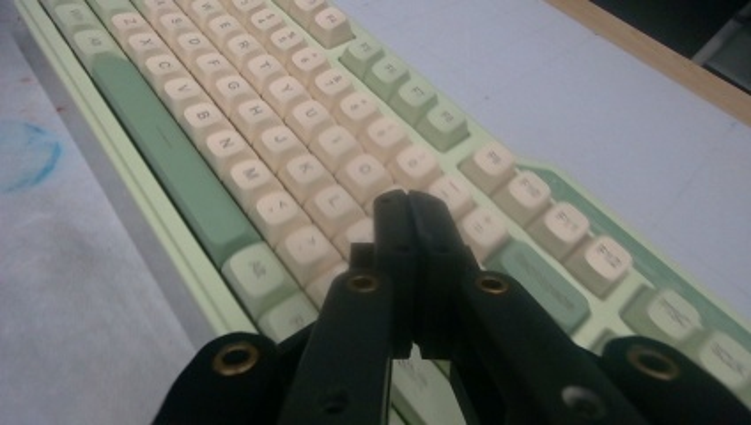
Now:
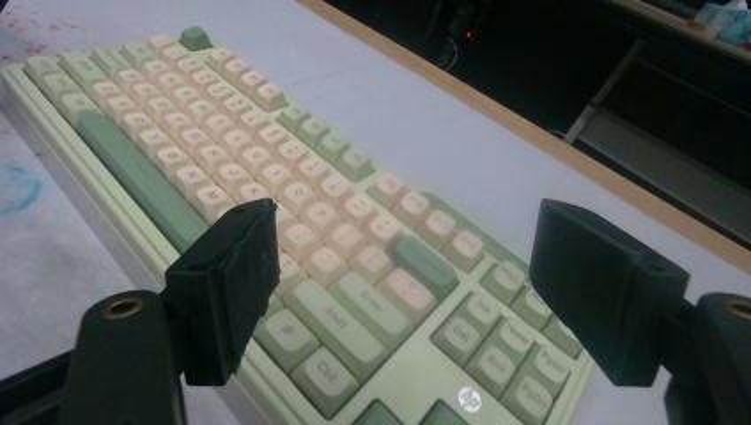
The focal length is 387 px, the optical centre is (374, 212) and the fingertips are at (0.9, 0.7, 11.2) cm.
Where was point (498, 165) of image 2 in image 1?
[634, 118]
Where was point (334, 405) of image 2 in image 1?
out of view
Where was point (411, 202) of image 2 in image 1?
[524, 188]
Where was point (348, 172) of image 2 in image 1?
[433, 138]
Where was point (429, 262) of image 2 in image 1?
[548, 284]
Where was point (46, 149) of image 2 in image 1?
[68, 103]
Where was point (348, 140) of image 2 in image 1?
[434, 91]
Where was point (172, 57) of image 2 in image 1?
out of view
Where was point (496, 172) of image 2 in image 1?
[631, 128]
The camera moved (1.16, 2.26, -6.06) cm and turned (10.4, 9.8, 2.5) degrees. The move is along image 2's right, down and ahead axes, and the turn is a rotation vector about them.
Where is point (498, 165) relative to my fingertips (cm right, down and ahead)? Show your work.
Same point in image 1: (634, 118)
Lens distortion: small
With the camera's turn undone = (634, 118) rotated by (-10.4, -9.8, -2.5) degrees = (539, 187)
Disparity in x = 539 - 498 = 41 px
Pixels from centre = 539 - 374 = 165 px
Depth = (focal length × move right - pixels from centre × move ahead) / disparity = (387 × 1.16 - 165 × (-6.06)) / 41 = (448.92 - (-999.9)) / 41 = 1448.82 / 41 = 35.3 cm
Right of the camera = (x - centre x) × depth / focal length = (498 - 374) × 35.3 / 387 = 11.3 cm
Down from the camera = (y - centre y) × depth / focal length = (165 - 212) × 35.3 / 387 = -4.3 cm
Offset = (right, down, depth) - fingertips = (11.3, -4.3, 35.3) - (0.9, 0.7, 11.2) = (10.4, -5.0, 24.1) cm
Is that point where the fingertips would close? no
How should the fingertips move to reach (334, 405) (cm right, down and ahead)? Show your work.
Same point in image 1: out of view, so can't triangulate
Depth ≈ 14.6 cm
Right of the camera = (x - centre x) × depth / focal length = (334 - 374) × 14.6 / 387 = -1.5 cm
Down from the camera = (y - centre y) × depth / focal length = (405 - 212) × 14.6 / 387 = 7.3 cm
Offset = (right, down, depth) - fingertips = (-1.5, 7.3, 14.6) - (0.9, 0.7, 11.2) = (-2.4, 6.6, 3.4) cm
Is that point where the fingertips would close? no
